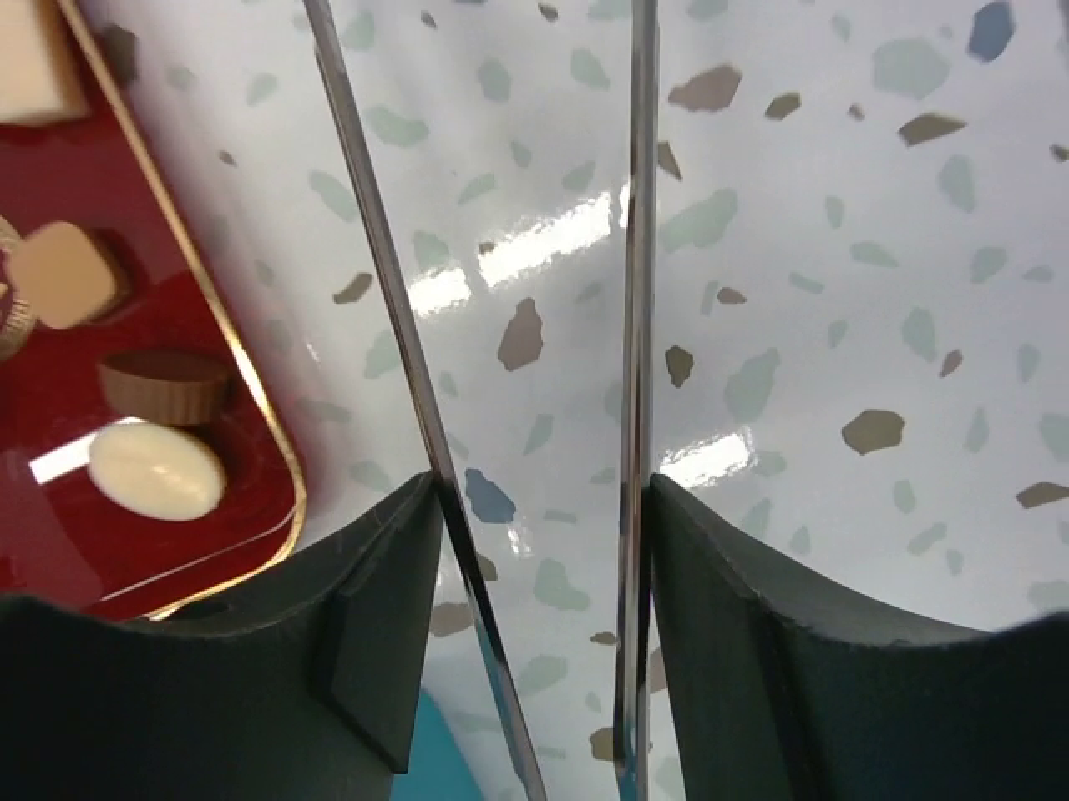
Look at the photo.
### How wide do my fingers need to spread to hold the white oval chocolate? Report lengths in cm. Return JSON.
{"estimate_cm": 2.7}

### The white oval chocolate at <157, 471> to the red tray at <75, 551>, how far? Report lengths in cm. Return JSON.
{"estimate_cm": 5.9}

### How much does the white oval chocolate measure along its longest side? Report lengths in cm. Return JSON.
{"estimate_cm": 4.0}

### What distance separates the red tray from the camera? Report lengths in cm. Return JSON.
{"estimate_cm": 21.8}

